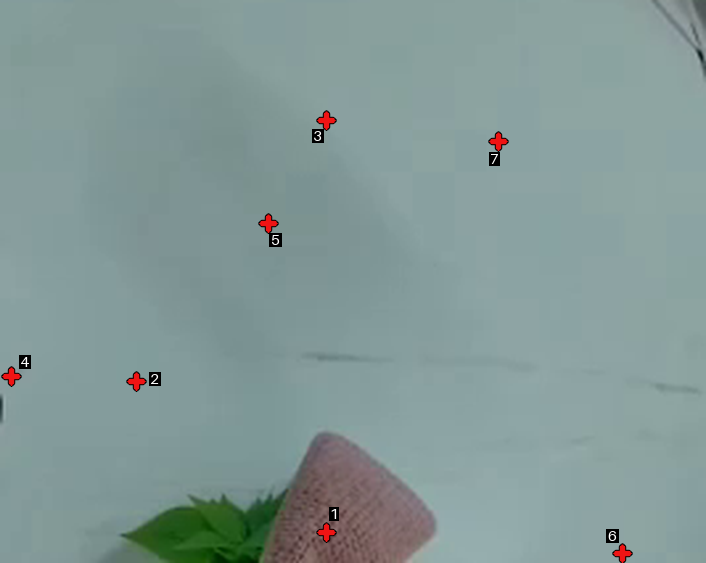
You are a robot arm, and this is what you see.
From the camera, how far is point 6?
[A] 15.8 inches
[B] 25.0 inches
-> B
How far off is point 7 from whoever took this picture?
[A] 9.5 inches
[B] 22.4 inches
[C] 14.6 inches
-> B
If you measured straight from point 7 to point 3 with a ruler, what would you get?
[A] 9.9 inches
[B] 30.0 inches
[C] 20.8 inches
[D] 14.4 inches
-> A
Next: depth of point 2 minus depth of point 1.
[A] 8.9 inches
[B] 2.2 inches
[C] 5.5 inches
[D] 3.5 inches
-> A
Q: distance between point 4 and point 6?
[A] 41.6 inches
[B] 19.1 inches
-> A
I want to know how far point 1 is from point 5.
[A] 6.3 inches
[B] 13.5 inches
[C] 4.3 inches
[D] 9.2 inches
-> B
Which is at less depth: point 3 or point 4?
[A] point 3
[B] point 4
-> B
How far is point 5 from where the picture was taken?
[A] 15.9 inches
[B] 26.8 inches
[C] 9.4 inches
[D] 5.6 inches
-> A
